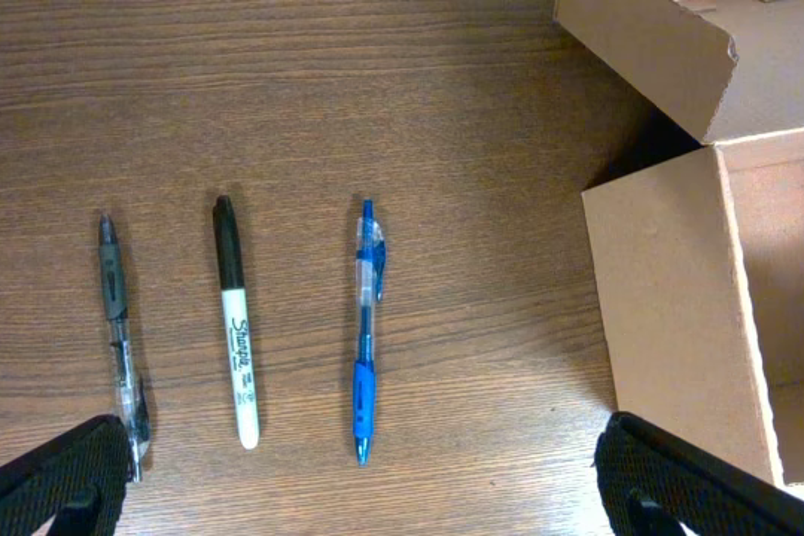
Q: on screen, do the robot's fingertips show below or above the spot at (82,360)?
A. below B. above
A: A
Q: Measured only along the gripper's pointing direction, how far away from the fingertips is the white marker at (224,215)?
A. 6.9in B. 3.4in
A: A
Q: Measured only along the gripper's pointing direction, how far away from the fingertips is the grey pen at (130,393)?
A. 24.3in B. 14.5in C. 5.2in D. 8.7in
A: C
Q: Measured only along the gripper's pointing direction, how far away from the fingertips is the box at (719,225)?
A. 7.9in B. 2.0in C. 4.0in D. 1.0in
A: C
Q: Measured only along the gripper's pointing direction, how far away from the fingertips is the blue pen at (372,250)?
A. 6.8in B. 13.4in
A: A
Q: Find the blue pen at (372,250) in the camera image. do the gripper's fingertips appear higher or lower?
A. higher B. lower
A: B
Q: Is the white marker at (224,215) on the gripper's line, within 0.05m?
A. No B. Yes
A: A
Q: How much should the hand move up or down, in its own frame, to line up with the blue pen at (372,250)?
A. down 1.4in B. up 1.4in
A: A
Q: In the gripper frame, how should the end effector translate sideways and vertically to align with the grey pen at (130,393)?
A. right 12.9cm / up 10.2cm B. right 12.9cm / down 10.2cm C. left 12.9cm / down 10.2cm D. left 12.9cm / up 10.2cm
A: C
